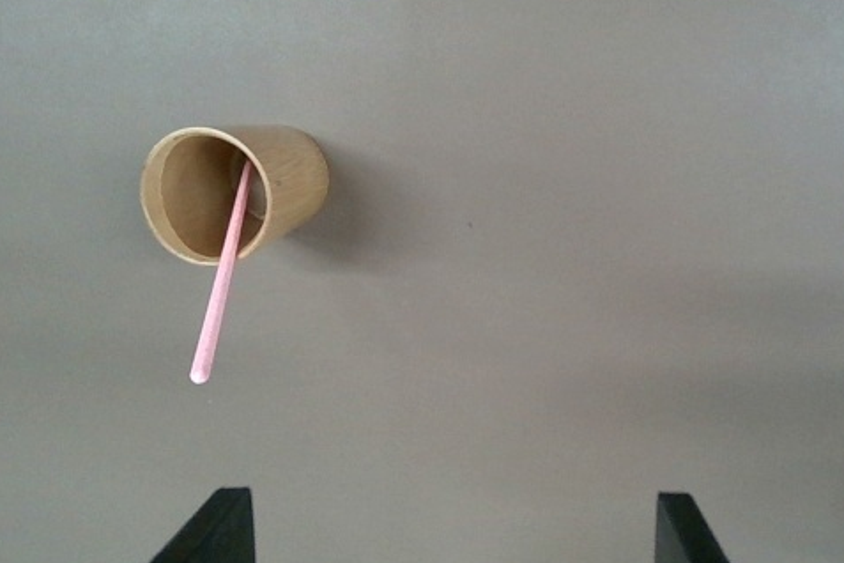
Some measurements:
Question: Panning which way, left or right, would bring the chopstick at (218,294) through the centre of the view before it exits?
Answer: Left

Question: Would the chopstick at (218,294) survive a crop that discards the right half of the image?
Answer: Yes

